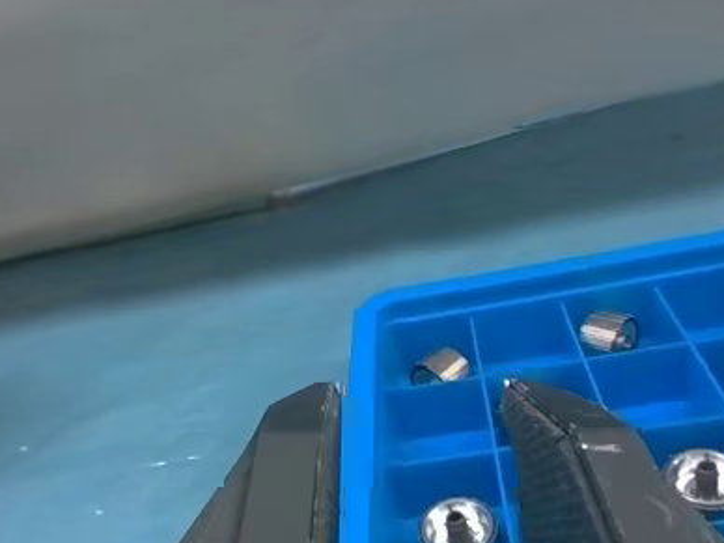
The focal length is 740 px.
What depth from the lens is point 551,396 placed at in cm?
8.7

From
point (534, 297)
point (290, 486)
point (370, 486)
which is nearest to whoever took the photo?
point (290, 486)

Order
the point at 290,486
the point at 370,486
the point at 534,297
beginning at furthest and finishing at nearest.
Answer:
the point at 534,297
the point at 370,486
the point at 290,486

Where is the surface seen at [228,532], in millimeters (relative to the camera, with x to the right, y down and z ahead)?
(-13, 25, 66)

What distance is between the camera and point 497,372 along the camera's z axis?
0.394 meters

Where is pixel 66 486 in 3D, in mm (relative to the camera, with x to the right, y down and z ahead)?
(-185, 135, 440)

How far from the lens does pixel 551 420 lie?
82mm

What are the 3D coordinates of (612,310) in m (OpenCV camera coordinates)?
(0.134, 0.022, 0.393)

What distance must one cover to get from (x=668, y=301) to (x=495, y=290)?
90 millimetres

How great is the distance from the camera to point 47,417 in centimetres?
50.9

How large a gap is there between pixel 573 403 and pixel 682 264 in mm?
337

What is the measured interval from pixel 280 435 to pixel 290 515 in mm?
12

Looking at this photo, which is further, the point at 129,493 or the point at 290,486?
the point at 129,493

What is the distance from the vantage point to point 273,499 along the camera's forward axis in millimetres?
69

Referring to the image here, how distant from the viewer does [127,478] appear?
16.93 inches

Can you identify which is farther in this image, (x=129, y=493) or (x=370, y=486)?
(x=129, y=493)

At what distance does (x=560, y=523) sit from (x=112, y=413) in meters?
0.464

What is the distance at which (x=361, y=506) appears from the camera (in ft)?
0.928

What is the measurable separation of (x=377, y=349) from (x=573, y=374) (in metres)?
0.100

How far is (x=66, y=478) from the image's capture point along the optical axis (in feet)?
1.468

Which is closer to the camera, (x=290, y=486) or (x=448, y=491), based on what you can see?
(x=290, y=486)

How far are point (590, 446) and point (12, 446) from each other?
1.664 feet

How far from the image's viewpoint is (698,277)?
386 mm
